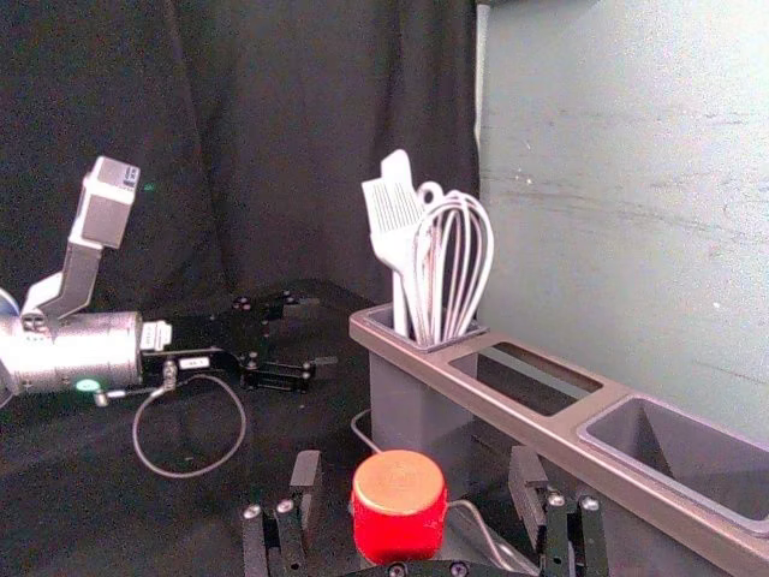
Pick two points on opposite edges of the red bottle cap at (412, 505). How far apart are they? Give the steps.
Physical size ≈ 2.8 cm
Edges: (354, 508), (446, 504)
Size in the image = √((446 - 354)² + (508 - 504)²) = 92 px
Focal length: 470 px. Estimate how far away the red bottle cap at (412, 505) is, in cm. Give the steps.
Depth = focal length · physical size / size in the image = 470 · 2.8 / 92 = 14.3 cm
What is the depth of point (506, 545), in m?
0.310
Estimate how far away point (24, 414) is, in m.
0.466
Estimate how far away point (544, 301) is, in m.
0.859
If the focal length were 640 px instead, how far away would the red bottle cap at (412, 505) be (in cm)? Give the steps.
Depth = focal length · physical size / size in the image = 640 · 2.8 / 92 = 19.5 cm
